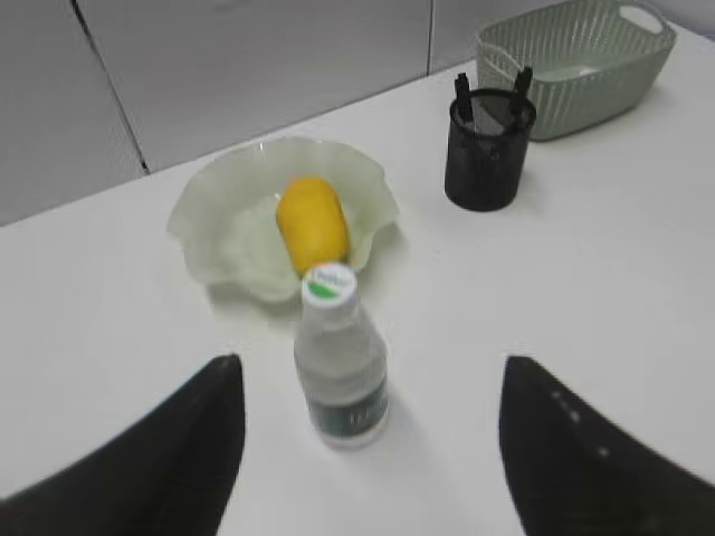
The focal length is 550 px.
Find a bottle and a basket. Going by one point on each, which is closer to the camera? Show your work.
Bottle: pixel (341, 352), depth ≈ 32.1 cm
Basket: pixel (601, 78), depth ≈ 59.2 cm
Comparison: 32.1 < 59.2
Closer to the camera: bottle
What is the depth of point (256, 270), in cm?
52.5
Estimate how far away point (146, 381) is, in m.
0.456
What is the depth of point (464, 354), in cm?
45.7
